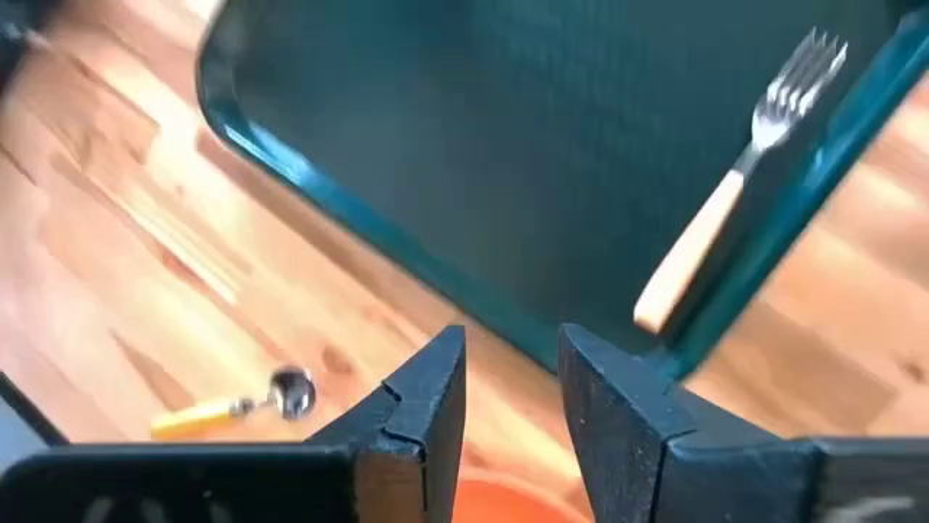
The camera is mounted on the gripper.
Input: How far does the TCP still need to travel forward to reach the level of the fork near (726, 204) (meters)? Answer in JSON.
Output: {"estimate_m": 0.204}
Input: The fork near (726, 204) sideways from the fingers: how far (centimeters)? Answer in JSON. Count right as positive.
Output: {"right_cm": 15.5}
